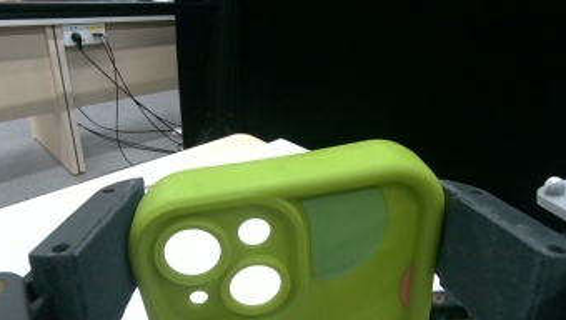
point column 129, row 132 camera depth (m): 2.083
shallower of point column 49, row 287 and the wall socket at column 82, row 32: point column 49, row 287
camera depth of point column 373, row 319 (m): 0.087
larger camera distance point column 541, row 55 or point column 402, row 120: point column 402, row 120
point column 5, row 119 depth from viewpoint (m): 1.384
